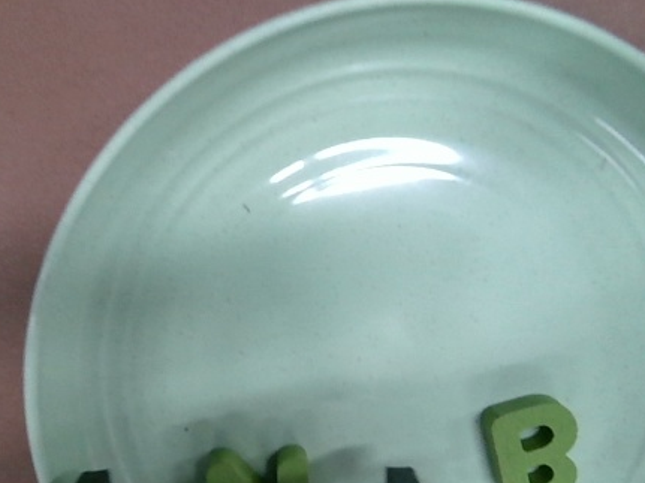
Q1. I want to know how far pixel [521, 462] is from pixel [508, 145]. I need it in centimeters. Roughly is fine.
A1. The distance separating pixel [521, 462] and pixel [508, 145] is roughly 9 cm.

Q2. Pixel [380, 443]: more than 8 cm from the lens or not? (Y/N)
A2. Y

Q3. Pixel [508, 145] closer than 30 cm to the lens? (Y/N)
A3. Y

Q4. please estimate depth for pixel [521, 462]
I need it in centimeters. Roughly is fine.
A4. From the lens, pixel [521, 462] is about 17 cm away.

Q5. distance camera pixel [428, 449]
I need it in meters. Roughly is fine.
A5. The depth of pixel [428, 449] is 0.17 m.

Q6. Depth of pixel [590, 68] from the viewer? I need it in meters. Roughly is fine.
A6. The estimated depth of pixel [590, 68] from the camera is 0.15 m.

